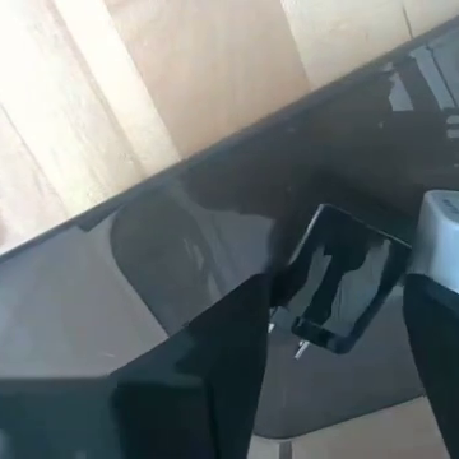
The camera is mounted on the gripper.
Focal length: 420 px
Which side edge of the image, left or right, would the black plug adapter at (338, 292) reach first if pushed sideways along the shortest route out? right
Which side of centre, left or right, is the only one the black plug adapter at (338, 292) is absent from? left
